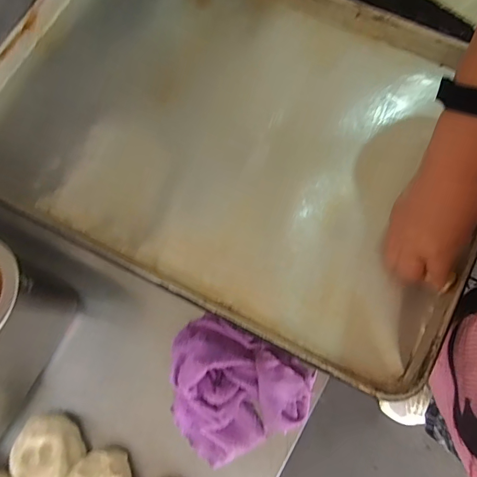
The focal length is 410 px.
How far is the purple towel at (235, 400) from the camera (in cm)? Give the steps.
Edge pixels: (213, 315), (214, 468)
Actual size ≈ 16.2 cm
Size in the image = √((214 − 213)² + (468 − 315)²) = 153 px
Distance from the camera = focal length × actual size / size in the image = 410 × 16.2 / 153 = 43.4 cm
